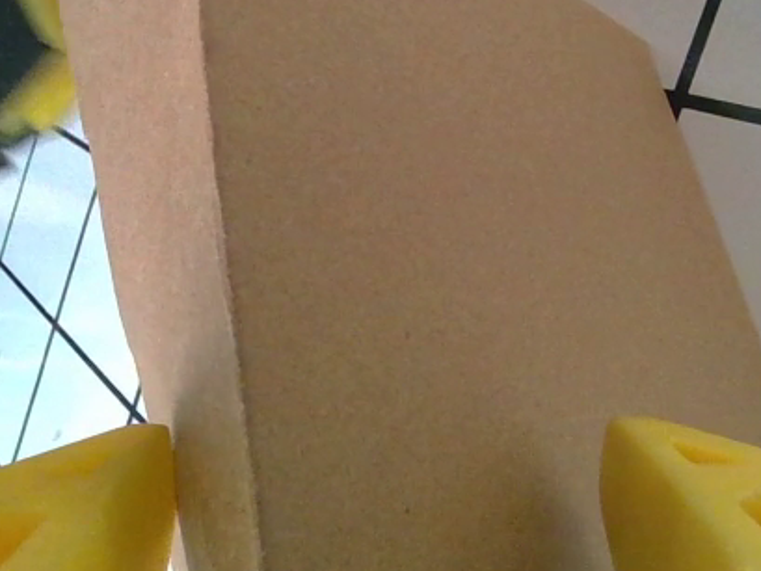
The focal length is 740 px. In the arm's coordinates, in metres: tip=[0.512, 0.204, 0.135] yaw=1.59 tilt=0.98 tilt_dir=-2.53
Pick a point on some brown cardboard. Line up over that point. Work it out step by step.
Brown cardboard: at (415, 246)
Spot straight below the gripper: (387, 461)
Offset right in the picture ≈ 0.006 m
Offset up in the picture ≈ 0.026 m
Picture right, in the arm's axes = (cos(yaw), sin(yaw)) = (cos(1.59), sin(1.59)) = (-0.019, 1.000)
Picture up, in the arm's axes = (-sin(yaw), cos(yaw)) = (-1.000, -0.019)
Move = offset right · picture right + offset up · picture up = 0.006 · (-0.019, 1.000) + 0.026 · (-1.000, -0.019) = (-0.026, 0.006) m
New position = tip + move = (0.512, 0.204) + (-0.026, 0.006) = (0.486, 0.210) m
Length of the move = √((-0.026)² + 0.006²) = 0.027 m
Lined up before moving (within 0.02 m)? 0.027 ≥ 0.02, so no
